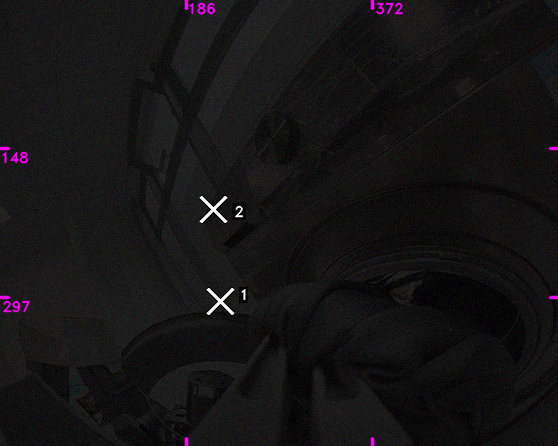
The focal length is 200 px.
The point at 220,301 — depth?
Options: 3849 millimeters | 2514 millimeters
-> 2514 millimeters
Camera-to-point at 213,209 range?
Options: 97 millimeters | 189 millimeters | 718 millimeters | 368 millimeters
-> 368 millimeters
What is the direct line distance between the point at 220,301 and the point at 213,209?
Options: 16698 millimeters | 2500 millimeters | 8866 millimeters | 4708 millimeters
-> 2500 millimeters
